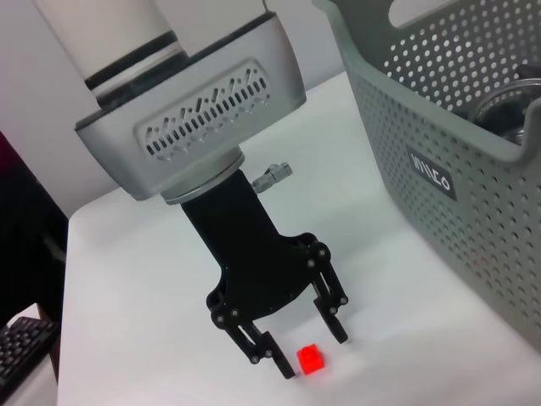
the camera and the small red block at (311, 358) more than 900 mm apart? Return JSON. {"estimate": false}
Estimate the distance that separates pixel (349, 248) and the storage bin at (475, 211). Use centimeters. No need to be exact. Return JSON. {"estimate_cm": 17}
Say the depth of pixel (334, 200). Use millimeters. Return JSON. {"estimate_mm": 520}
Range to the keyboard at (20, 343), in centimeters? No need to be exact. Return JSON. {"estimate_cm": 87}
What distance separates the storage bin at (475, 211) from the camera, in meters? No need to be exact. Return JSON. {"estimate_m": 0.29}
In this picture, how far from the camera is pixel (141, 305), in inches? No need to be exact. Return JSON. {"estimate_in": 20}
